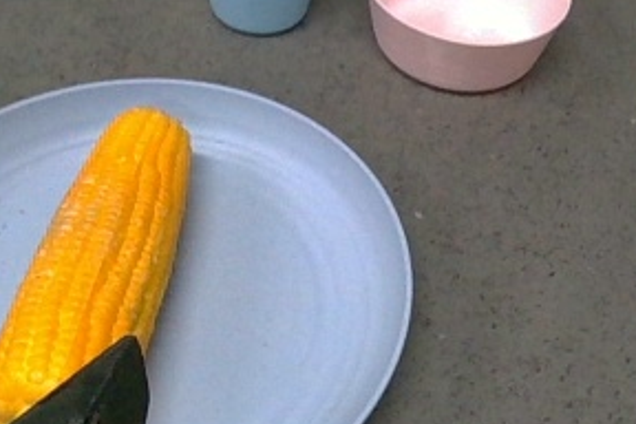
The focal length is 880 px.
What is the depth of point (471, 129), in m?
0.473
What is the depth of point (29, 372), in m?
0.287
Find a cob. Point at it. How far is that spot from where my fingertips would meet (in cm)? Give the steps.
Where the fingertips would meet: at (487, 360), depth ≈ 10.0 cm
Cob: at (100, 272), depth ≈ 32.3 cm
Forward = object depth − fingertip depth = 32.3 − 10.0 = 22.3 cm
Right of the fingertips ≈ -12.5 cm
Down from the fingertips ≈ 1.8 cm
Distance = √(forward² + right² + down²) = √(22.3² + (-12.5)² + 1.8²) = 25.6 cm
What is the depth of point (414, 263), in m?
0.403
